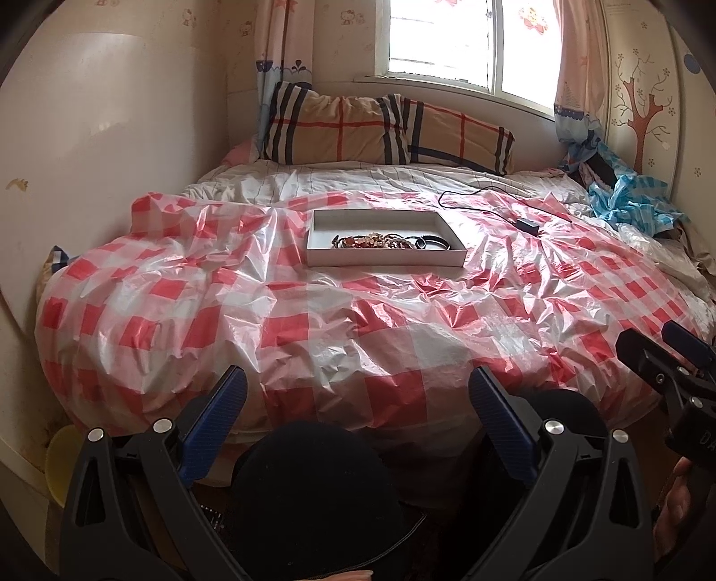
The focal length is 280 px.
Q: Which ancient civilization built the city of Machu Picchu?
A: The Inca civilization built Machu Picchu.
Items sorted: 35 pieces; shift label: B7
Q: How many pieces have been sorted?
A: 35 pieces
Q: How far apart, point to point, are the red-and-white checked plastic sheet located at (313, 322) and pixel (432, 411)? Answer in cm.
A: My estimate is 16.9 cm.
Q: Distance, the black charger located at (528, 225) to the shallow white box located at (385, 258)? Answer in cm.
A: roughly 48.7 cm
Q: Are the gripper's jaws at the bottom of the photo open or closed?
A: Open
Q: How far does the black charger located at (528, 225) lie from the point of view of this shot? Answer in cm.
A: It's roughly 65.0 cm from the lens.
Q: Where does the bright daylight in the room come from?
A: The window at the back
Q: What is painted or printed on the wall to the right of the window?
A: A reddish-brown tree
